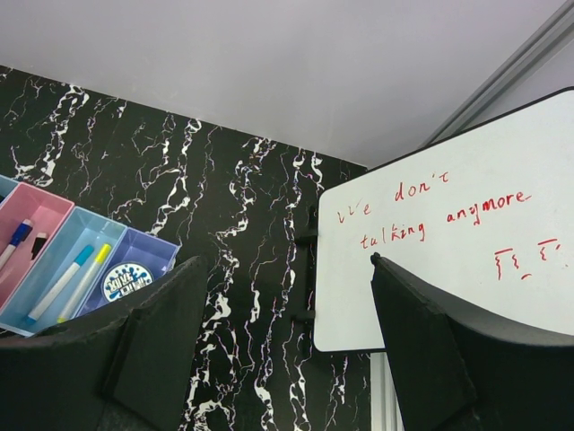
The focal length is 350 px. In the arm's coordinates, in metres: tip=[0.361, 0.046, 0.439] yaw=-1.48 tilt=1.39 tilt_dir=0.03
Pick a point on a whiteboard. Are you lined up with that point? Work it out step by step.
Whiteboard: at (471, 213)
Going straight down, the gripper lands at: (204, 371)
Offset right in the image ≈ 0.300 m
Offset up in the image ≈ 0.171 m
Image right, in the arm's axes = (cos(yaw), sin(yaw)) = (cos(-1.48), sin(-1.48)) = (0.091, -0.996)
Image up, in the arm's axes = (-sin(yaw), cos(yaw)) = (0.996, 0.091)
Move = offset right × image right + offset up × image up = 0.300 × (0.091, -0.996) + 0.171 × (0.996, 0.091) = (0.198, -0.283) m
Goal = tip + move = (0.361, 0.046) + (0.198, -0.283) = (0.559, -0.237) m
Distance to move = √(0.198² + (-0.283)²) = 0.345 m
Lined up (within 0.02 m)? 0.345 ≥ 0.02, so no
